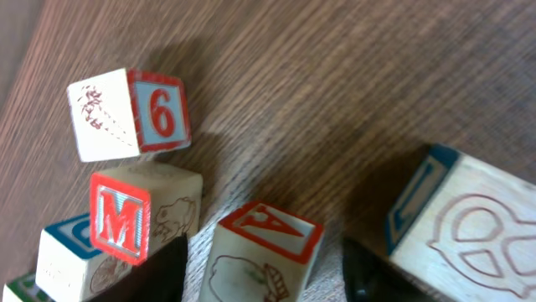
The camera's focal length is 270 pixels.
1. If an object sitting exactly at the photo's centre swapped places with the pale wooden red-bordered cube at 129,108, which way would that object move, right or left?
left
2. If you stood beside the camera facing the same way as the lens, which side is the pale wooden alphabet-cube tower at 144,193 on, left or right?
left
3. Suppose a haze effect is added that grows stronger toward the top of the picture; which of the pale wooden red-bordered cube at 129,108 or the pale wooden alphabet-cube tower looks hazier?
the pale wooden red-bordered cube
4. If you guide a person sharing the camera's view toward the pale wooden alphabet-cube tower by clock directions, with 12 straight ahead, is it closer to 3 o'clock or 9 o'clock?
9 o'clock
